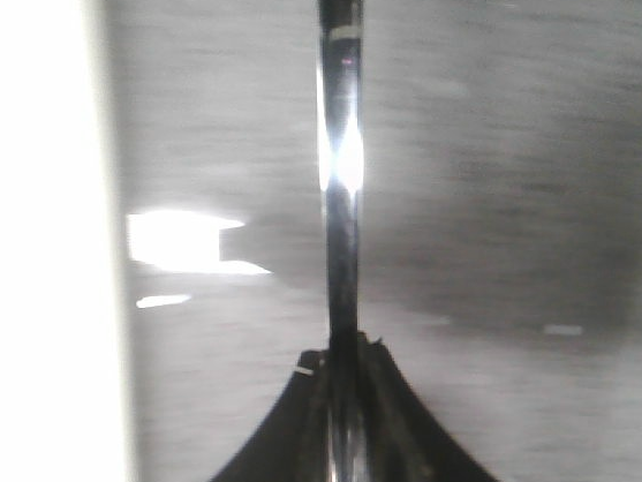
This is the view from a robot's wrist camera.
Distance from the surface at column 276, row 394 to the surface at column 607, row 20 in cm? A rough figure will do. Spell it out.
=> fourteen centimetres
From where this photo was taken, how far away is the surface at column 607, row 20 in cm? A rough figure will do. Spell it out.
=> fifteen centimetres
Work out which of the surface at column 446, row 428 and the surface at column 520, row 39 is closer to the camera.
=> the surface at column 520, row 39
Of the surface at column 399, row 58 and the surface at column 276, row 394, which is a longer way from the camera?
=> the surface at column 276, row 394
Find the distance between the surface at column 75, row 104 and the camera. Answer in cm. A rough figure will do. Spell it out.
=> sixteen centimetres
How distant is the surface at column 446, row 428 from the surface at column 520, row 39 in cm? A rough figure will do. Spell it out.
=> twelve centimetres
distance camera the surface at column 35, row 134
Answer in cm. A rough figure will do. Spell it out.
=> seventeen centimetres
